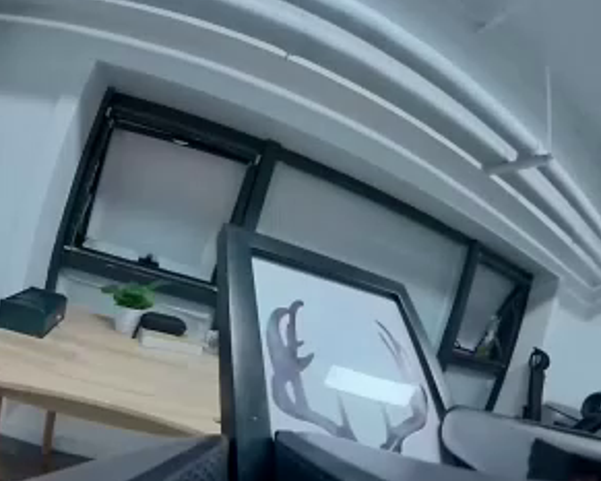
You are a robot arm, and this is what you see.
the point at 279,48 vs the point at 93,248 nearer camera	The point at 279,48
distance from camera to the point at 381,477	0.07 m
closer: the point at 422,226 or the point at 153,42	The point at 153,42
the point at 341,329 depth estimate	0.16 m
